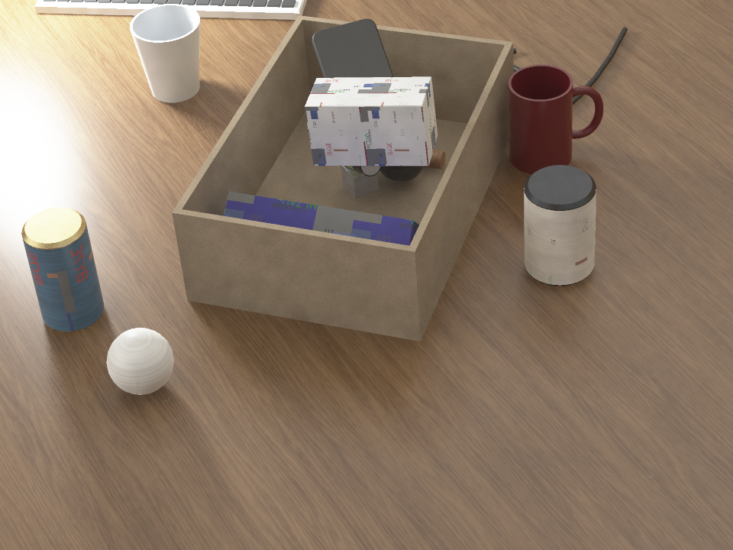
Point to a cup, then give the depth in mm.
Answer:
(169, 50), 2092 mm

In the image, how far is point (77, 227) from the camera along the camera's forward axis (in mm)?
1783

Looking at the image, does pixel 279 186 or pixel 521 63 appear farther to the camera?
pixel 521 63

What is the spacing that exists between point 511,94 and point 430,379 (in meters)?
0.375

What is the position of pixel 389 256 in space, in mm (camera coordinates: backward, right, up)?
(-1736, 22, 19)

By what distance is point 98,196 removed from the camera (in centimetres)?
202.0

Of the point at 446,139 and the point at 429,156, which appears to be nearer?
the point at 429,156

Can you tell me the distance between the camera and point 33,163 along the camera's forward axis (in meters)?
2.077

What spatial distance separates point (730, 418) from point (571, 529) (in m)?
0.210

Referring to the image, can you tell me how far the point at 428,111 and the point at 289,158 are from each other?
0.796 ft

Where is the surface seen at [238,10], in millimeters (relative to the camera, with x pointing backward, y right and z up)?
(-2280, -166, 344)

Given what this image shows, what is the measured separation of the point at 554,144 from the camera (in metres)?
1.972

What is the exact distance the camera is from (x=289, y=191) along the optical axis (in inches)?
78.71

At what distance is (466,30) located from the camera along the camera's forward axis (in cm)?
223.3

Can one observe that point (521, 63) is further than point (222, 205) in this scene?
Yes

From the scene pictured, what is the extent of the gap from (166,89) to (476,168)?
44.0 centimetres

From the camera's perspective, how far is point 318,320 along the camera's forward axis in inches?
71.97

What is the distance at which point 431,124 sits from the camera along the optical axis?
187.8 cm
